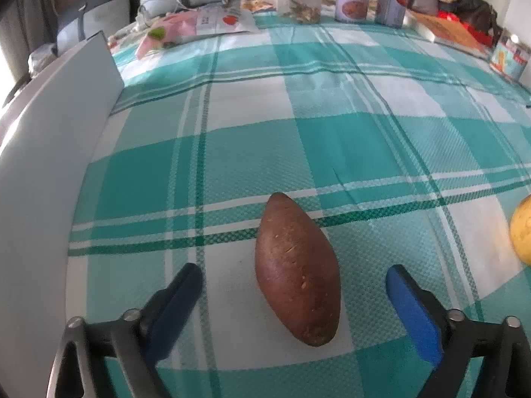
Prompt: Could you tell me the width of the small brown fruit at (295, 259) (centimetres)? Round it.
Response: Approx. 4cm

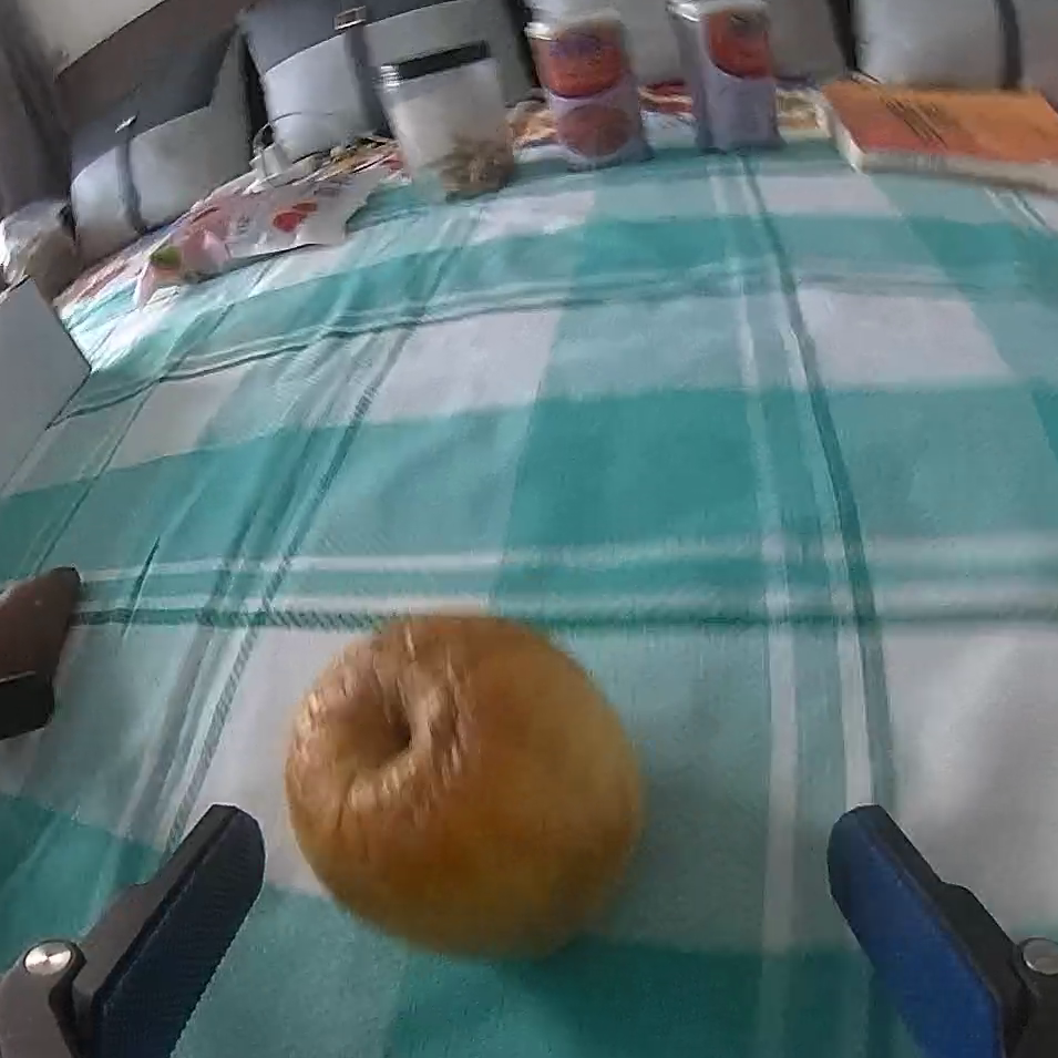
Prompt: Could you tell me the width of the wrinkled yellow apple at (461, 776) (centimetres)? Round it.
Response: Approx. 6cm

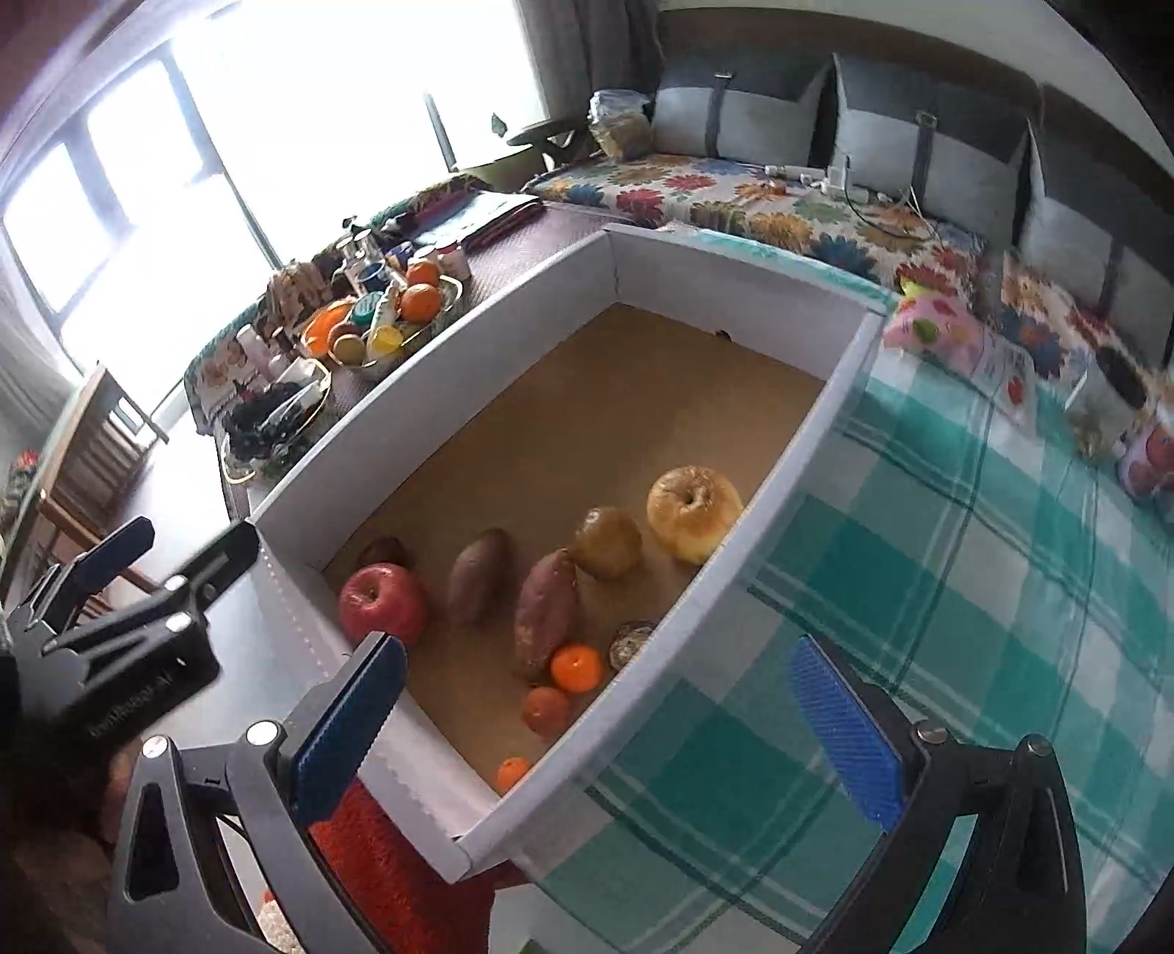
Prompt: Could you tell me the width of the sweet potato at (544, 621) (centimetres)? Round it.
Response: Approx. 4cm

